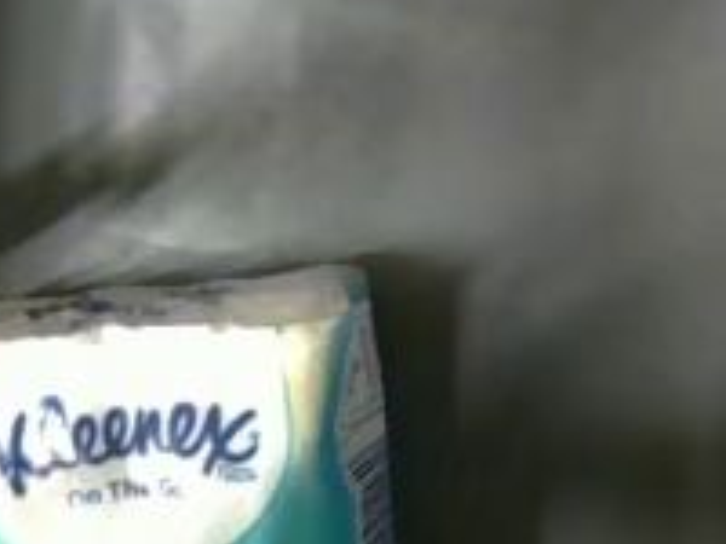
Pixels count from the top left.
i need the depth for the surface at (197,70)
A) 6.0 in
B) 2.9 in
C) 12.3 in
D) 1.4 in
A)
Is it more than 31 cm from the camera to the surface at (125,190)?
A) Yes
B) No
B)
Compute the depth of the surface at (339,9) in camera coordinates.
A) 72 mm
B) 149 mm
B)
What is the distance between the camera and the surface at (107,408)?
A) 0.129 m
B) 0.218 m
A)
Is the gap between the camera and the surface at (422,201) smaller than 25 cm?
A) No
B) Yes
B)
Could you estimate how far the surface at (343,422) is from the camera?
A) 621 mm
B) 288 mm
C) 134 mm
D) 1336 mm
C)
